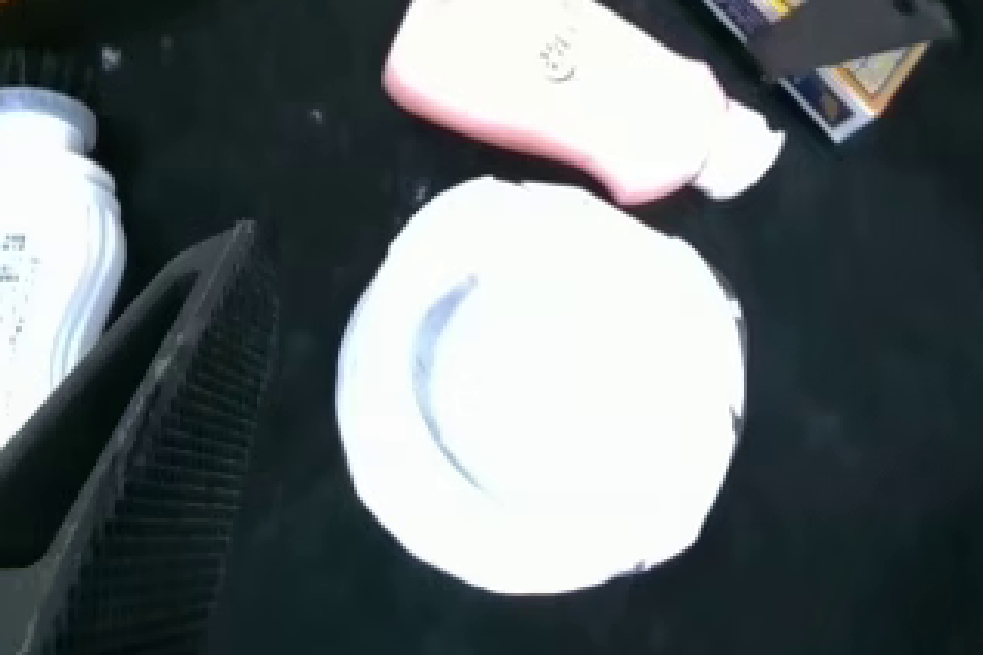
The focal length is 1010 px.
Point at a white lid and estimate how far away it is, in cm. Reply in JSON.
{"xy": [541, 380], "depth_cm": 24.3}
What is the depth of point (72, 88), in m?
0.26
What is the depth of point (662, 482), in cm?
24.1
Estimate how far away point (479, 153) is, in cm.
29.3
